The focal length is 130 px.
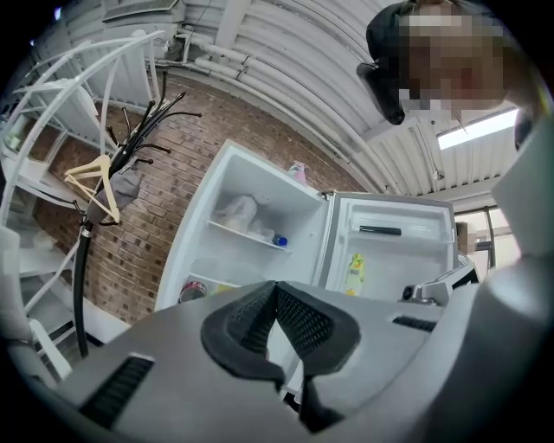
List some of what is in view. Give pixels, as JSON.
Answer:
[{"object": "wooden hanger", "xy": [93, 183]}, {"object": "coat rack", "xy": [131, 157]}]

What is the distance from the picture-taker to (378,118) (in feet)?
3.90

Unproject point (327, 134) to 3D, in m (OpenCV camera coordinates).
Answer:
(0.615, -1.026, 1.348)

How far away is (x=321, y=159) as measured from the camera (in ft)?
5.20

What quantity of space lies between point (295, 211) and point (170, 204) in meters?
0.85

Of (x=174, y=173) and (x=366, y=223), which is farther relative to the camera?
(x=174, y=173)

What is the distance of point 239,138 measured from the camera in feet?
3.57

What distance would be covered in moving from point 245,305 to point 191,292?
56.7 centimetres

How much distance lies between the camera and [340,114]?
1355mm

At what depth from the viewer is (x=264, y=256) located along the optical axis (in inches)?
34.77

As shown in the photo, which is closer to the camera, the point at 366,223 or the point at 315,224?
the point at 366,223

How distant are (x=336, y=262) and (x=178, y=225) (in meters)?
0.95

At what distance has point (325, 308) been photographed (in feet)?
0.20

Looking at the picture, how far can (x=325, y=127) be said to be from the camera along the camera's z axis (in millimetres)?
1276

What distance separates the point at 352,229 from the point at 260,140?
4.011ft

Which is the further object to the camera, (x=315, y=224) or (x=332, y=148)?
(x=332, y=148)

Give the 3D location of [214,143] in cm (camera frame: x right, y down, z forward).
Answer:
(-53.5, -66.2, 97.0)

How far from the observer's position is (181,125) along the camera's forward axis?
2.771 ft
